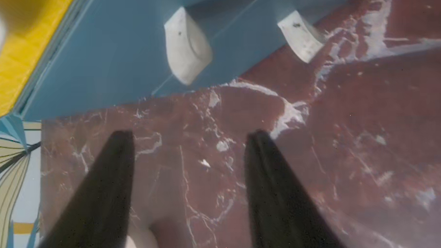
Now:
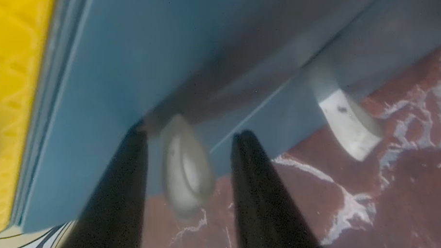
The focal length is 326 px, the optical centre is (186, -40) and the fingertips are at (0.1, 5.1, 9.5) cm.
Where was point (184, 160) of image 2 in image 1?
[190, 37]
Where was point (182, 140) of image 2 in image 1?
[188, 26]
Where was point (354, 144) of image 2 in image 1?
[303, 50]
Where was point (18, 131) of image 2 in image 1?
out of view
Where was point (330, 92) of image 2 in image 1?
[287, 13]
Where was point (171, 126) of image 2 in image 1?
[178, 16]
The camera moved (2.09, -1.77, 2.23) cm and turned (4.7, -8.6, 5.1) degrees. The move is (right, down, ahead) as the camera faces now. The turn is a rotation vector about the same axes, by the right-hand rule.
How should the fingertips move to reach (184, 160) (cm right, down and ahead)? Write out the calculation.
Match in image 1: (190, 37)
Lens distortion: small
With the camera's turn undone = (190, 37) rotated by (-4.7, 8.6, -5.1) degrees = (248, 64)
Disparity in y = 64 − 160 = -96 px
Pixels from centre = 64 − (-40) = 104 px
Depth = (focal length × move down − pixels from centre × move ahead) / disparity = (326 × (-1.77) − 104 × 2.23) / (-96) = (-577.02 − 231.92) / (-96) = -808.94 / (-96) = 8.4 cm
Right of the camera ≈ 0.0 cm
Down from the camera ≈ 4.8 cm
Offset = (right, down, depth) − fingertips = (0.0, 4.8, 8.4) − (0.1, 5.1, 9.5) = (-0.1, -0.3, -1.1) cm
If I closed now, would that point be between the fingertips? yes
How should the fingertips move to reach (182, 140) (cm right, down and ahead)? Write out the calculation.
Match in image 1: (188, 26)
Lens distortion: small
With the camera's turn undone = (188, 26) rotated by (-4.7, 8.6, -5.1) degrees = (245, 53)
Disparity in y = 53 − 140 = -87 px
Pixels from centre = 53 − (-40) = 93 px
Depth = (focal length × move down − pixels from centre × move ahead) / disparity = (326 × (-1.77) − 93 × 2.23) / (-87) = (-577.02 − 207.39) / (-87) = -784.41 / (-87) = 9.0 cm
Right of the camera ≈ -0.1 cm
Down from the camera ≈ 4.7 cm
Offset = (right, down, depth) − fingertips = (-0.1, 4.7, 9.0) − (0.1, 5.1, 9.5) = (-0.2, -0.4, -0.5) cm
If I closed now, would that point be between the fingertips? yes
